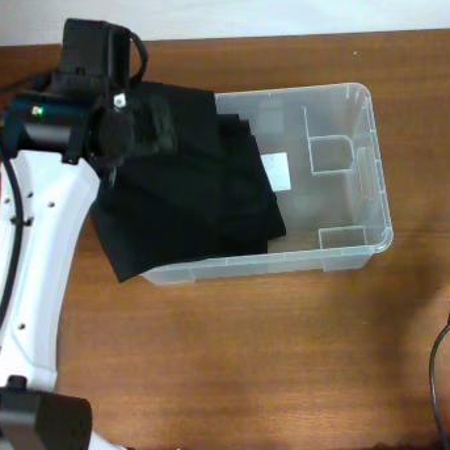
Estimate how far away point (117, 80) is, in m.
0.56
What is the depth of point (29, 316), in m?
0.43
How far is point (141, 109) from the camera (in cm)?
66.4
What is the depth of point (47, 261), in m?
0.45
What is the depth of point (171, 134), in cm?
69.2
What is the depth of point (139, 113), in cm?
66.4
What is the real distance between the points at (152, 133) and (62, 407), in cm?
32.7
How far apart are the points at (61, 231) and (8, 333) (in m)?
0.09
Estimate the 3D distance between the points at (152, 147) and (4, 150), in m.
0.21
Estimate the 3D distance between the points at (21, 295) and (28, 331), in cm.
2.6
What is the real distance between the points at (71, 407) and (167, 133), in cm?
33.7
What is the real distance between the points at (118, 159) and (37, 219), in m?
0.23
